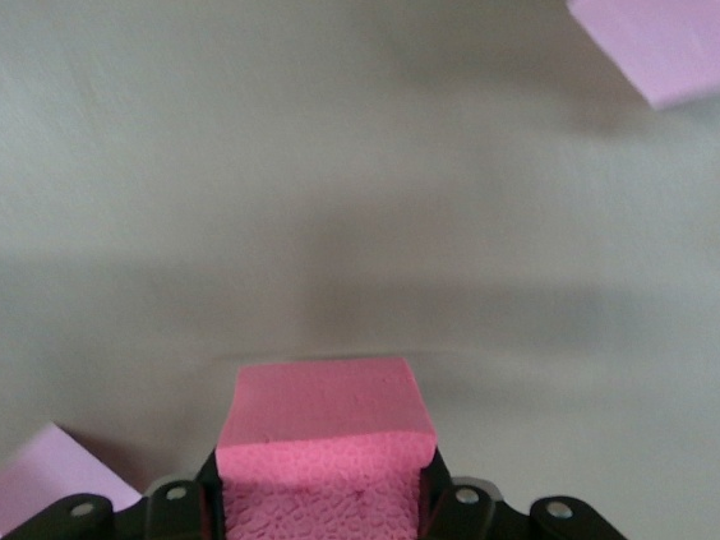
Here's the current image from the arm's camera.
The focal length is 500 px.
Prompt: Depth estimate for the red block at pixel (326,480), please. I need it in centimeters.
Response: The z-distance from the camera to the red block at pixel (326,480) is 12.6 centimeters.

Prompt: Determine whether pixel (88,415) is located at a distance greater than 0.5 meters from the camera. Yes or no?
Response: No

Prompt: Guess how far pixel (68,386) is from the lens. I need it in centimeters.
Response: The range from the camera to pixel (68,386) is 20.3 centimeters.

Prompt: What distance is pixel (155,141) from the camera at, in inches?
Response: The z-distance from the camera to pixel (155,141) is 7.8 inches.

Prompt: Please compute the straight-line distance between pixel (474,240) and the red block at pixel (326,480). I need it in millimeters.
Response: Between pixel (474,240) and the red block at pixel (326,480), the distance is 131 millimeters.

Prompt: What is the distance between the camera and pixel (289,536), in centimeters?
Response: The camera sees pixel (289,536) at a depth of 12.3 centimeters.

